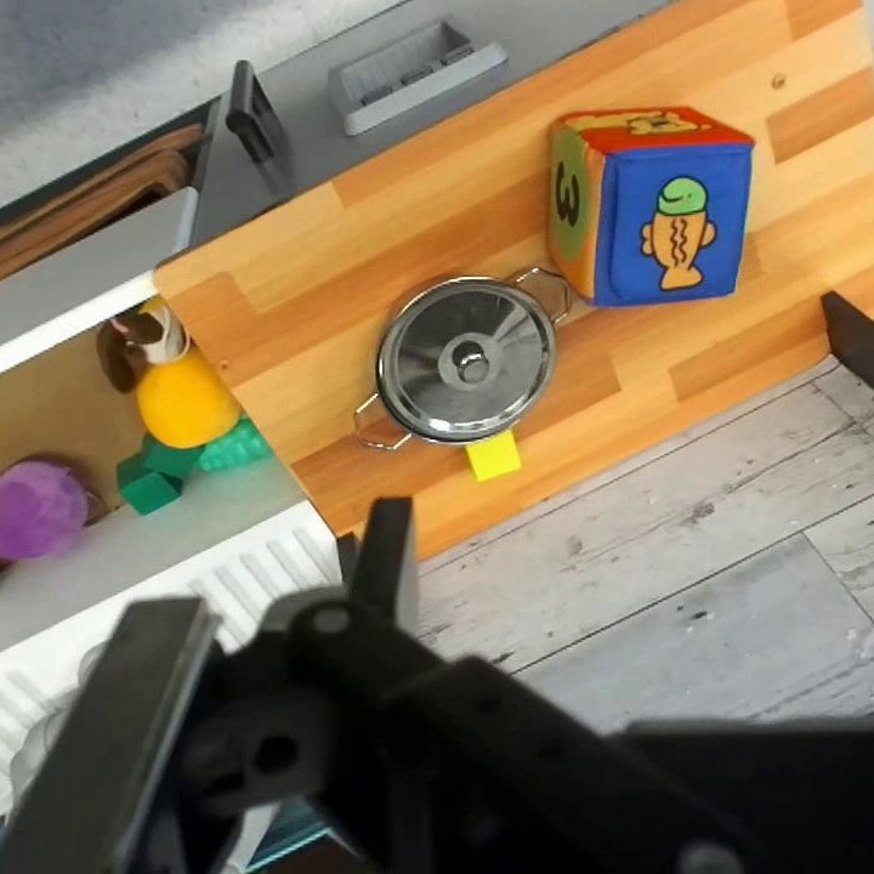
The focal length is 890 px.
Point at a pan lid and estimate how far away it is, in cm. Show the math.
Position in the image: (465, 362)
Endpoints: (400, 424), (528, 296)
Apparent size = √((528 - 400)² + (424 - 296)²) = 181 px
Real size ≈ 10.5 cm
Depth = focal length · real size / apparent size = 890 · 10.5 / 181 = 51.6 cm
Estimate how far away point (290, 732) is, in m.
0.101
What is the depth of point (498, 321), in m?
0.492
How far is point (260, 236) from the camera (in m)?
0.467
